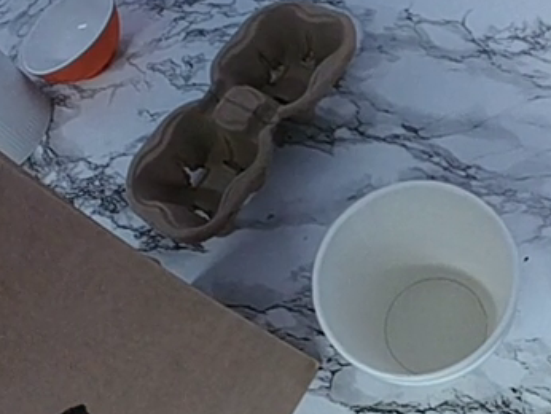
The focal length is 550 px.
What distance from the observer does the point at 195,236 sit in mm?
367

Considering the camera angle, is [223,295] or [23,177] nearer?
[23,177]

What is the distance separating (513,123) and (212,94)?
0.749ft

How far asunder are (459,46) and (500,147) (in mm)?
100

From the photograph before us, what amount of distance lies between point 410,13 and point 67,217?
381 millimetres

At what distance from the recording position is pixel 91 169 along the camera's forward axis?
494 millimetres

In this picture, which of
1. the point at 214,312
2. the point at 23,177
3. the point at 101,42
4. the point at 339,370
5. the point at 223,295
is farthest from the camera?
the point at 101,42

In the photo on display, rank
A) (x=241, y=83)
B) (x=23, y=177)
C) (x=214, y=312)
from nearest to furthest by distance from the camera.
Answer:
1. (x=23, y=177)
2. (x=214, y=312)
3. (x=241, y=83)

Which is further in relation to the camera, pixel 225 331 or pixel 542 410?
pixel 542 410

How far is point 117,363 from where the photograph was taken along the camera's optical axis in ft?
0.607

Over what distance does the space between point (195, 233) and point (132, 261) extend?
0.188 meters

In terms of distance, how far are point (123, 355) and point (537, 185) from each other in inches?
11.35

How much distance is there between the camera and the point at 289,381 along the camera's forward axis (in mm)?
313

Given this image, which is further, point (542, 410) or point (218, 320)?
point (542, 410)

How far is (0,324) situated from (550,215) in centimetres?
32.4

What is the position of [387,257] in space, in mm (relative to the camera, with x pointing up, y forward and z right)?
(-27, 283, 58)

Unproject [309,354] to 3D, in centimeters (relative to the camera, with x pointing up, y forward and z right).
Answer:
(-9.7, 35.4, 2.2)

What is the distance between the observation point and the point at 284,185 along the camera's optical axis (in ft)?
1.360

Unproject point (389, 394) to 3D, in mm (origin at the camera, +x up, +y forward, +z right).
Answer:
(-117, 324, 69)

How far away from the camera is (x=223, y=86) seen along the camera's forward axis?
422 mm

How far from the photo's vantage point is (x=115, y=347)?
0.182m

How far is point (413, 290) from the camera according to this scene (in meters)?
0.326

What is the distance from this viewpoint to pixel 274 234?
0.400 m
